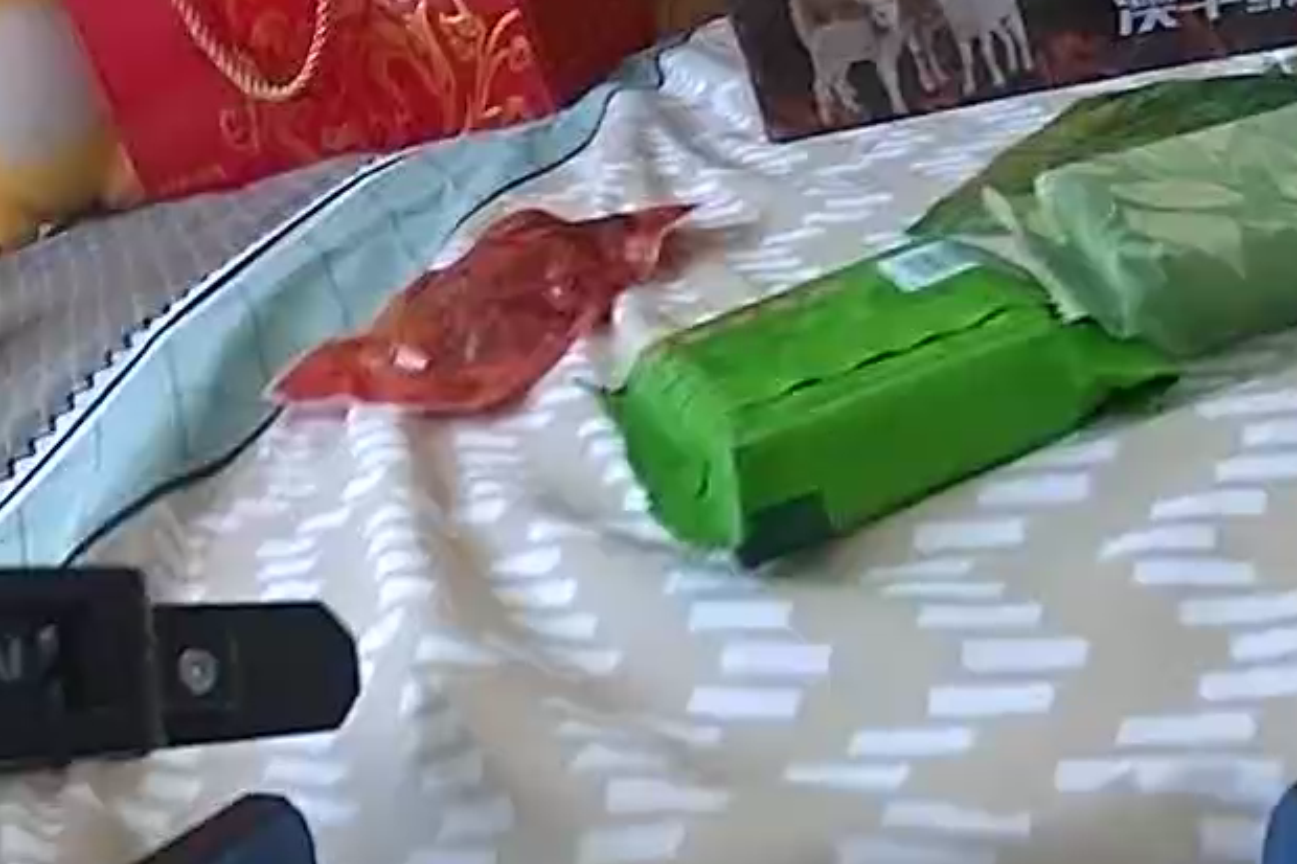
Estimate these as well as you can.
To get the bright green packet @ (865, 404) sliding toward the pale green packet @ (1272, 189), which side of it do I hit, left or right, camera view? left
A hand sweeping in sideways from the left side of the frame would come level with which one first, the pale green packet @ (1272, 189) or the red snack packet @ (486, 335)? the red snack packet
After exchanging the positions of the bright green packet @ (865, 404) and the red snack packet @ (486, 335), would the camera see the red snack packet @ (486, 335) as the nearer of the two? yes
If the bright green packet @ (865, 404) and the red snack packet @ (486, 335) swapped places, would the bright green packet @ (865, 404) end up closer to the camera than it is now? no
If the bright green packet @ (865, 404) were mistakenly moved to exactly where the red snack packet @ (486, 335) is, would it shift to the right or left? left
